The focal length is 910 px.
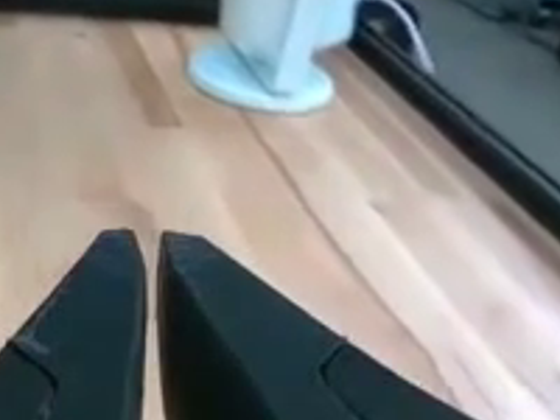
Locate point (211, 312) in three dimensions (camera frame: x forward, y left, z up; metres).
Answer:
(0.085, 0.006, -0.009)

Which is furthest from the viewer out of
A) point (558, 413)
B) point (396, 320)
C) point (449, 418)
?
point (396, 320)

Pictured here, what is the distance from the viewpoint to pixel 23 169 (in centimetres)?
48.3

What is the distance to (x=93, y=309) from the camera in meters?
0.082

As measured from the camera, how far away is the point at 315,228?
0.499 metres

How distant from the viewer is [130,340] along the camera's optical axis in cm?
7.8

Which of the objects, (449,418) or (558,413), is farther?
(558,413)

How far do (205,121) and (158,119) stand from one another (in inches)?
1.24

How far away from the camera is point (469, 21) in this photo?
13.411 ft

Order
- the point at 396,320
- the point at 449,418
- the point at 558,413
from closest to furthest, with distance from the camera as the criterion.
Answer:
the point at 449,418
the point at 558,413
the point at 396,320

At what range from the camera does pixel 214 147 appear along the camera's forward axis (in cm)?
55.9

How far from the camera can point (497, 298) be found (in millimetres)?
477

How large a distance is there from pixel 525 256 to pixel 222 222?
16.1 centimetres

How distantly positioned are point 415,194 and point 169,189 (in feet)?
0.488

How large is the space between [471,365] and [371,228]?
0.111 metres

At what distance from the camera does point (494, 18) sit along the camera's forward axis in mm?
4175

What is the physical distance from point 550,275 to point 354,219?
0.328 feet

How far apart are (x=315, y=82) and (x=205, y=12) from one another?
154mm

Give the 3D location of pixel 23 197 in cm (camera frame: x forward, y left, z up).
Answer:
(46.0, 13.2, 0.6)

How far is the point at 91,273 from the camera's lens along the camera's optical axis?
9.1 centimetres

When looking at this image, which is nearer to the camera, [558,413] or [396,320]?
[558,413]

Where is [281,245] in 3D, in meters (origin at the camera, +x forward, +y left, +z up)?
(0.477, 0.001, -0.017)
